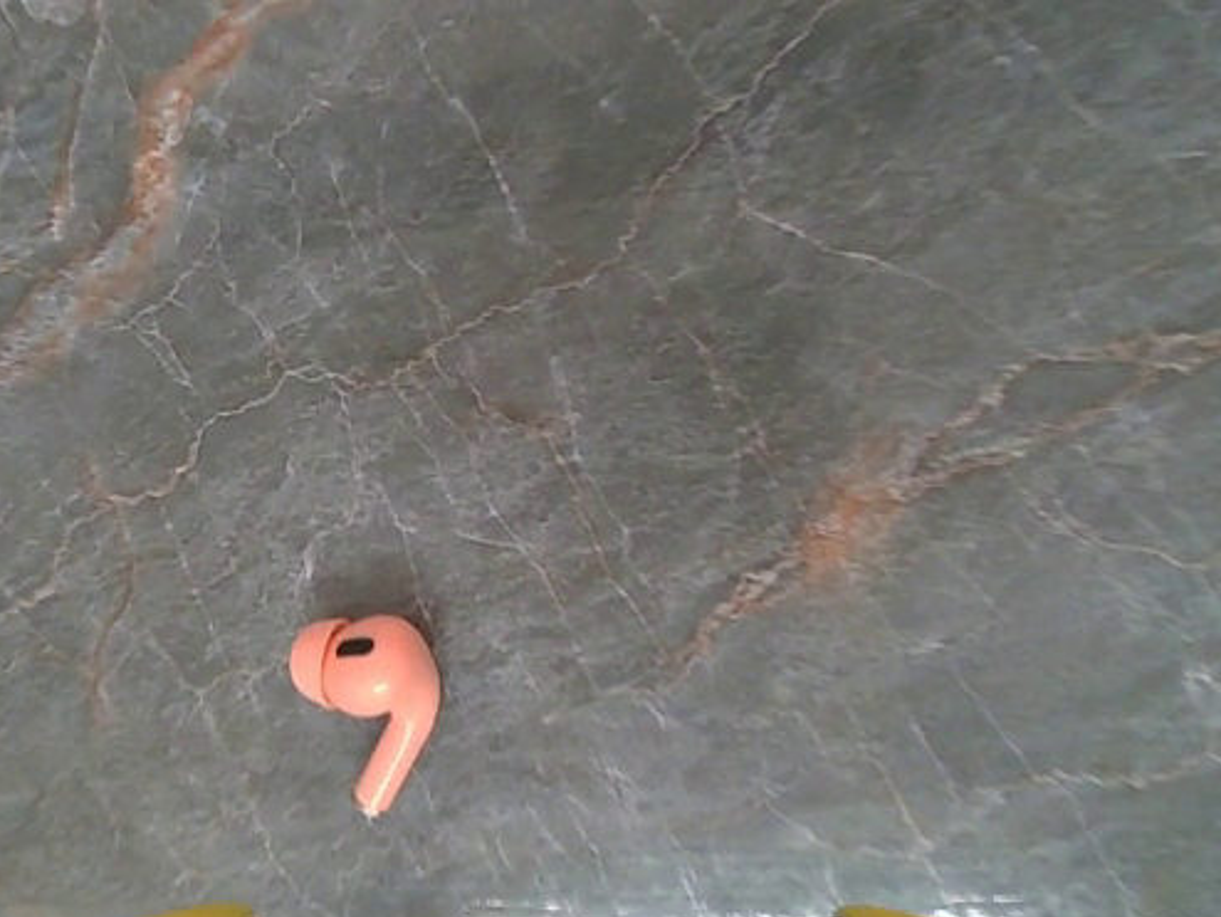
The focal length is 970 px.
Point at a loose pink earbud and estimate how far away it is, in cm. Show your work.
Location: (369, 695)
Endpoints: (339, 620), (414, 764)
Size in the image = √((414 − 339)² + (764 − 620)²) = 162 px
Actual size ≈ 2.5 cm
Depth = focal length × actual size / size in the image = 970 × 2.5 / 162 = 15.0 cm
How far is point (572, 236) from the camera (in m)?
0.133
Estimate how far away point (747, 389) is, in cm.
13.3
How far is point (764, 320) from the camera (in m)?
0.131
